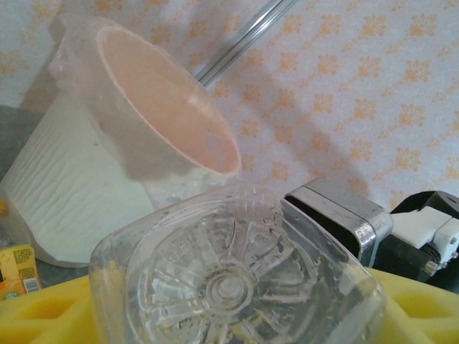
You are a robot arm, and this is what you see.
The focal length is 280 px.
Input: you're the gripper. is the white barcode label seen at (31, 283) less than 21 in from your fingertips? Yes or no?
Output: yes
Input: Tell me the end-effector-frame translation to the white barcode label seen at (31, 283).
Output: left 9.4 in, down 7.7 in, forward 6.8 in
